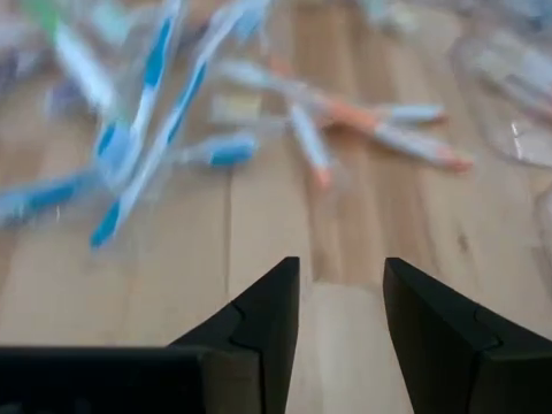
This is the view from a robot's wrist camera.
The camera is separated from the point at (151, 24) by 23.9cm.
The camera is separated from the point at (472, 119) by 29.1cm.
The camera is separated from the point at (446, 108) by 29.1cm.
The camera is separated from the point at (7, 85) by 21.6cm.
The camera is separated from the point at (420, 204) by 23.5cm.
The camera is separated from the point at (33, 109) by 21.2cm.
